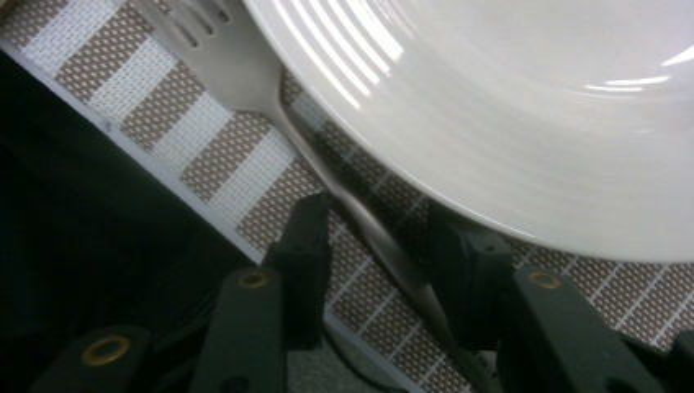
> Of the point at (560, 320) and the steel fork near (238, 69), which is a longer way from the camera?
steel fork near (238, 69)
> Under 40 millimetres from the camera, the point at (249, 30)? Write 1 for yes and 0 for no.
0
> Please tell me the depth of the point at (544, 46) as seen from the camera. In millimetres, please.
103
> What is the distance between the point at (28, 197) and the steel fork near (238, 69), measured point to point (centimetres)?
14.3
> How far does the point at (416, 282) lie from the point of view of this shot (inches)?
4.2
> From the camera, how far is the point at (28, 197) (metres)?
0.170
